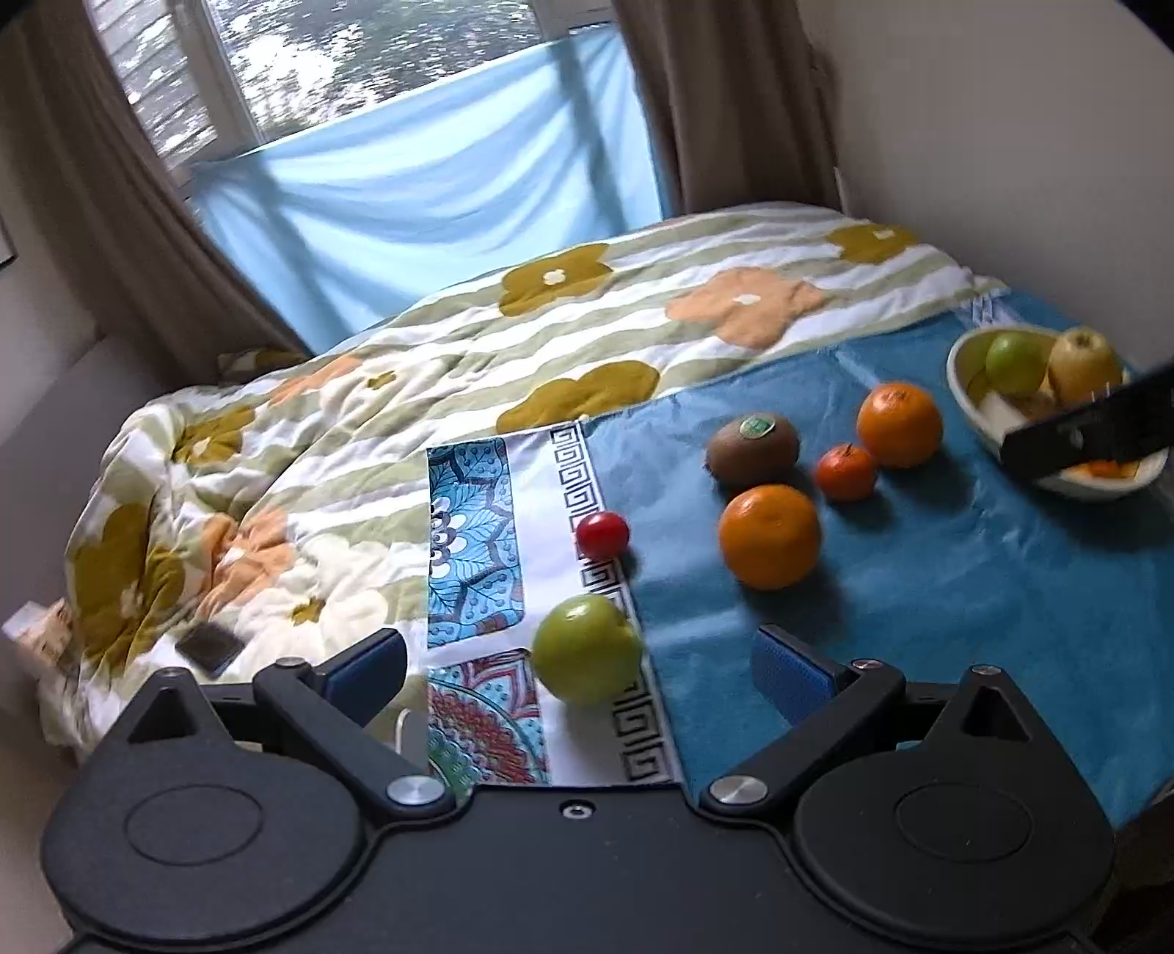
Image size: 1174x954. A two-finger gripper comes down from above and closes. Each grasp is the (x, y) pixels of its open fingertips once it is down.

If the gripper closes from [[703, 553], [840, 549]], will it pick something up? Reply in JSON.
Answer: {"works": true}

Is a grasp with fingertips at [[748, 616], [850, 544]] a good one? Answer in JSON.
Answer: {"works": false, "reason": "slips"}

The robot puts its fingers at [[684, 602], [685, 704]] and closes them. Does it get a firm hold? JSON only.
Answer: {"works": false, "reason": "misses"}

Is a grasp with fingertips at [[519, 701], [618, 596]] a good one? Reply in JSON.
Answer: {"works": true}

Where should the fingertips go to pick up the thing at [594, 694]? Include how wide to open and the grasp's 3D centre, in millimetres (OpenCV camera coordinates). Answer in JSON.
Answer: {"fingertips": [[528, 698], [654, 630]], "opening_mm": 75, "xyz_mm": [7, 80, 275]}

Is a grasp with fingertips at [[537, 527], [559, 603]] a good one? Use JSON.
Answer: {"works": false, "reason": "misses"}

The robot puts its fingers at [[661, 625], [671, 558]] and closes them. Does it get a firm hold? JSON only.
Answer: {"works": false, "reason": "misses"}

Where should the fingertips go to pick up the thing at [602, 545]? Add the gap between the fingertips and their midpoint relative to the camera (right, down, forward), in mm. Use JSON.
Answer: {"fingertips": [[596, 509], [614, 588]], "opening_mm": 70, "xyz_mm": [17, 23, 349]}

